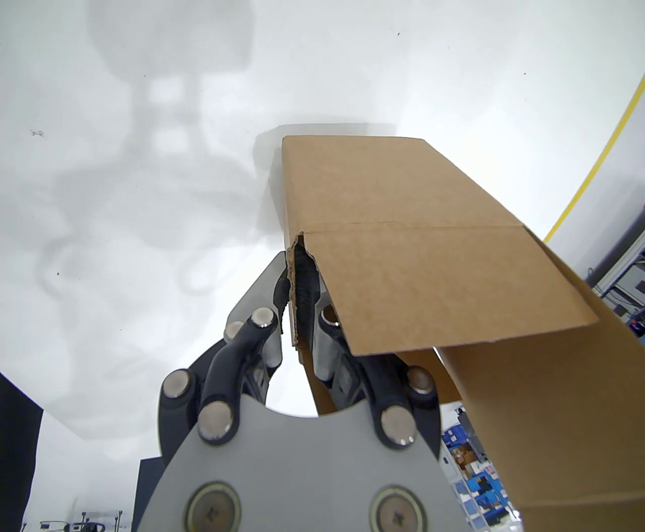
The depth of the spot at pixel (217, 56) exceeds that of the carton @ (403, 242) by 3.2 centimeters.
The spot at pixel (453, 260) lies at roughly 7.6 centimeters from the camera.
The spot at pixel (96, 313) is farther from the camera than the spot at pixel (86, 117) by 6.9 centimeters.
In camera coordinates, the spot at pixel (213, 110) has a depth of 12.6 centimeters.
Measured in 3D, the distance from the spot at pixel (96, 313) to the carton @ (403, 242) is 22.4 centimeters.
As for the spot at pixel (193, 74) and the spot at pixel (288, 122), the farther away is the spot at pixel (288, 122).
